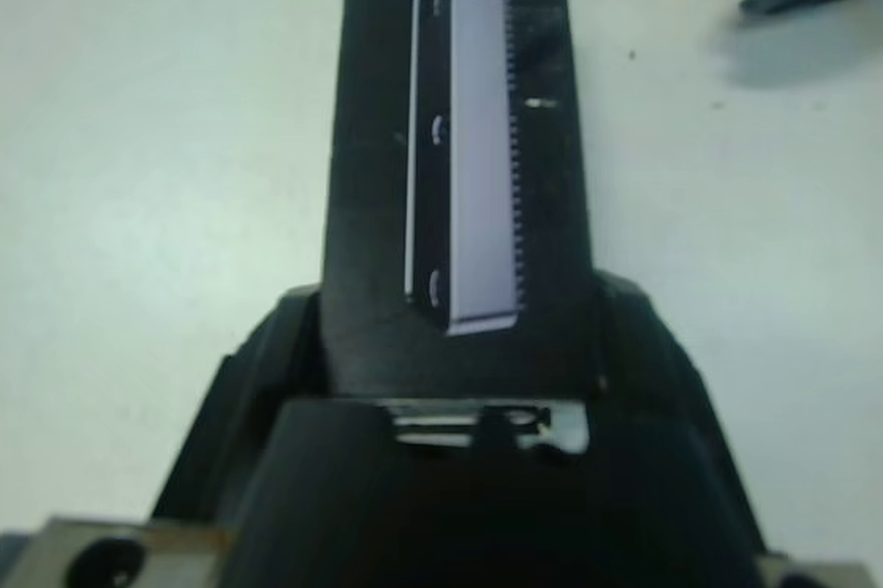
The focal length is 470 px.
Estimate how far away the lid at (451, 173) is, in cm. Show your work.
Physical size ≈ 5.4 cm
Endpoints: (333, 173), (581, 173)
Size in pixels = 581 - 333 = 248 px
Depth = focal length * physical size / size in pixels = 470 * 5.4 / 248 = 10.2 cm
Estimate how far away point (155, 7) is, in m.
0.14
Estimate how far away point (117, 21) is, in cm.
13.4
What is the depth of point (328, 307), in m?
0.09
